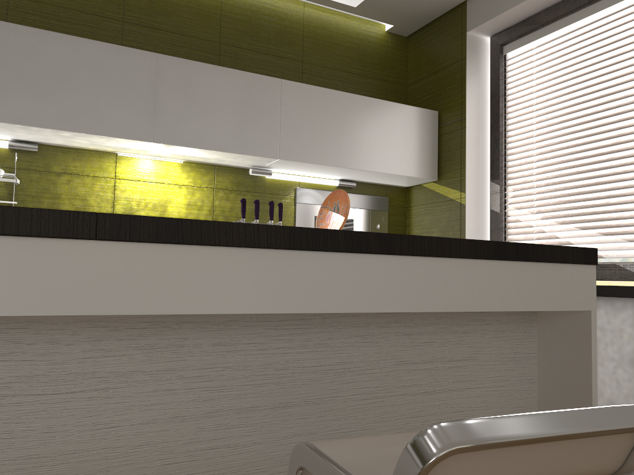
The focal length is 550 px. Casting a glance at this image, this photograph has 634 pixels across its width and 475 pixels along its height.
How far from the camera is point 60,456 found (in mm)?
1181

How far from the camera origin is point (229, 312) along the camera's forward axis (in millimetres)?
1162

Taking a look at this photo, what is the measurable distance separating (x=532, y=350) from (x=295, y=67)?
221 cm

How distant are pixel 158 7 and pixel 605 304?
2.65 metres

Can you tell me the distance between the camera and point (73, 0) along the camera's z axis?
2.75 metres

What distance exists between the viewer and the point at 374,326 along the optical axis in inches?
61.9

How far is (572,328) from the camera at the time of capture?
1759 millimetres

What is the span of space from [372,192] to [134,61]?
64.5 inches

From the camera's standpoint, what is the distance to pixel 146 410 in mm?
1269

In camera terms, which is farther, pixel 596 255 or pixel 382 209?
pixel 382 209

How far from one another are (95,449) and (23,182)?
1811mm

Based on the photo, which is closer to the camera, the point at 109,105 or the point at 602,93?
the point at 109,105

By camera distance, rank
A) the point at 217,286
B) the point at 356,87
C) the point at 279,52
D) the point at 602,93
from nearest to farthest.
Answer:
the point at 217,286, the point at 279,52, the point at 356,87, the point at 602,93

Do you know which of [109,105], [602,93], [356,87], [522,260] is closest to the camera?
[522,260]

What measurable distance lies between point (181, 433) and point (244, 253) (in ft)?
1.57

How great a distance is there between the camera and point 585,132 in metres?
10.8

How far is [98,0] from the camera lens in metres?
2.81

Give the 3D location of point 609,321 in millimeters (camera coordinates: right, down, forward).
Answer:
(1247, 358, 2341)

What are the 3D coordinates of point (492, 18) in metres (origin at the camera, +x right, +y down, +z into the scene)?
(0.98, -1.22, 3.05)

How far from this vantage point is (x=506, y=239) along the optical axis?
3132 millimetres

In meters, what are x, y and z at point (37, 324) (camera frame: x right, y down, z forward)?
(-0.60, 0.19, 1.17)

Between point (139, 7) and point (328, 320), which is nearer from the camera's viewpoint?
point (328, 320)

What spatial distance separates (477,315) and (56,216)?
4.19 feet
